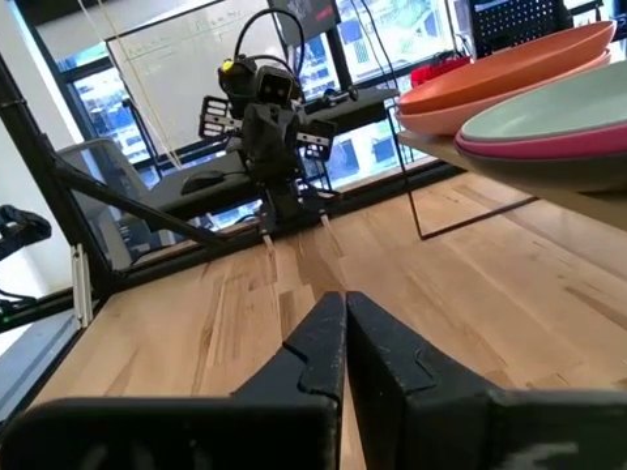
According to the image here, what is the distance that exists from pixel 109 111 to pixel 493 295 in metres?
3.61

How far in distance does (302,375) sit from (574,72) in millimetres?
370

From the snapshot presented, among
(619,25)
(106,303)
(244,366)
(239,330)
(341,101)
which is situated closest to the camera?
(244,366)

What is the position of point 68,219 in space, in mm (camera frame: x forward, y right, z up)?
(718, -423, 26)

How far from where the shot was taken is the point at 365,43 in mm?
3338

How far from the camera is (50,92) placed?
3.19m

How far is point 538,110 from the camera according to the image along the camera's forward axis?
1.043 ft

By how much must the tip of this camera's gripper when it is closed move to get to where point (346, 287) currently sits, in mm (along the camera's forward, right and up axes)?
(409, 32, -46)

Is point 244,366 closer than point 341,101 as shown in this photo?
Yes

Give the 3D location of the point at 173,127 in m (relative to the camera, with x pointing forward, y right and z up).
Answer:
(3.208, -1.075, 0.826)

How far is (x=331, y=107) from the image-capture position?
1101 mm

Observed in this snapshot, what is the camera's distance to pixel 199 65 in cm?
309.4

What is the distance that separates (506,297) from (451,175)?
0.42m

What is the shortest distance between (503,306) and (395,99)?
2.524ft

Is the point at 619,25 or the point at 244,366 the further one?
the point at 619,25

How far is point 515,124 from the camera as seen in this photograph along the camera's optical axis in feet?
1.02

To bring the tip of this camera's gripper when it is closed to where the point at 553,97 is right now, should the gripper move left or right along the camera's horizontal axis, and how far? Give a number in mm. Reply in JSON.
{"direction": "right", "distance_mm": 172}

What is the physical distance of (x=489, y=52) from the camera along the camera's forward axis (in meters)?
2.17

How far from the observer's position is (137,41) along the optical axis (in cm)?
301.2

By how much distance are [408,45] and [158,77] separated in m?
1.95

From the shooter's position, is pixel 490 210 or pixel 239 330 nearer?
pixel 239 330

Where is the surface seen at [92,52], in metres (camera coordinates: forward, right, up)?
(3.212, -1.716, 1.412)

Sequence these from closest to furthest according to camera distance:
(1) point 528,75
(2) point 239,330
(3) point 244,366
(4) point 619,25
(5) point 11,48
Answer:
(1) point 528,75 → (3) point 244,366 → (2) point 239,330 → (4) point 619,25 → (5) point 11,48

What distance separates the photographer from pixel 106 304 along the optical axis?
728 mm

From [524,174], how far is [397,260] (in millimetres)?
338

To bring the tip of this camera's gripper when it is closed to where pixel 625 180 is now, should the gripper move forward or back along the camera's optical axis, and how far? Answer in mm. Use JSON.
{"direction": "forward", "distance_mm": 74}

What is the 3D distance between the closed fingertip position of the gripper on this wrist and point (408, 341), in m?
0.04
